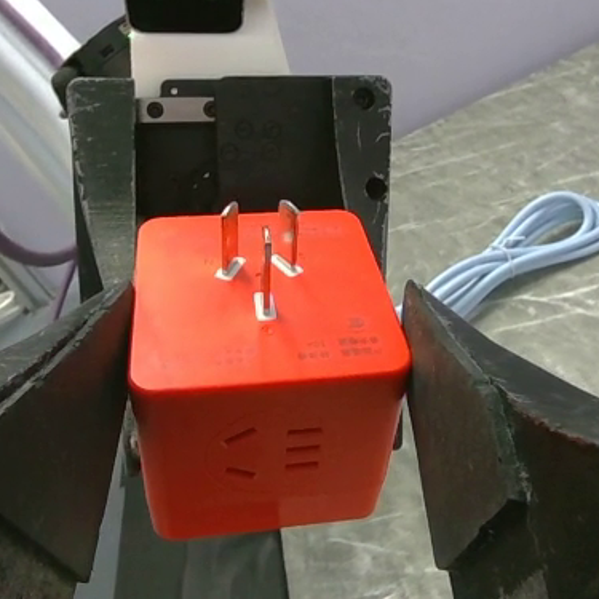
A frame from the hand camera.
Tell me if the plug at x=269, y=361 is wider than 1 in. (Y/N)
Y
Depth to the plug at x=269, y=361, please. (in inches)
around 5.1 in
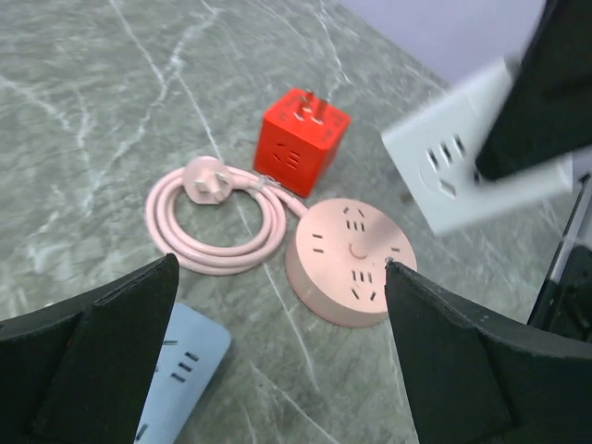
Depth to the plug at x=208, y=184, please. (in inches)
around 10.8 in
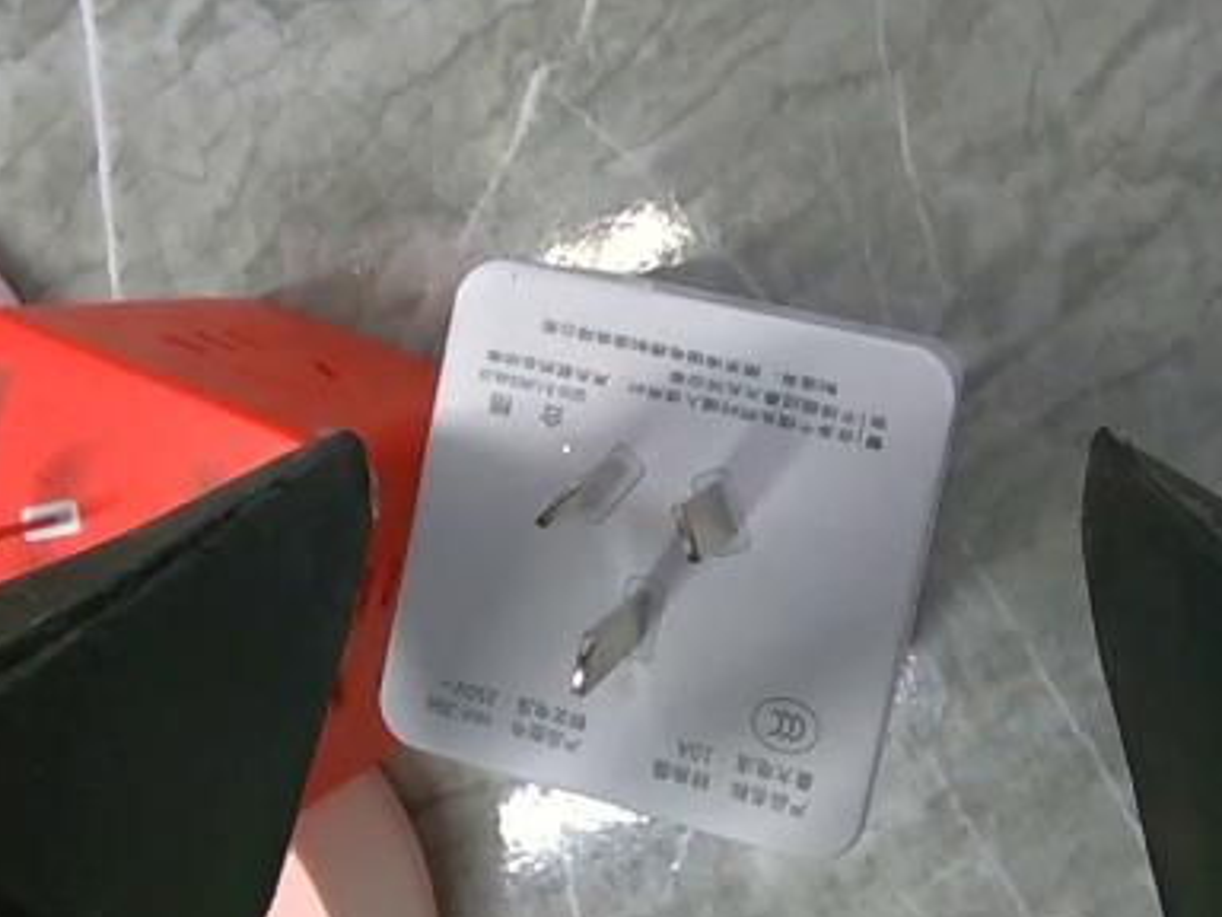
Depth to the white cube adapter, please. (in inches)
around 5.5 in
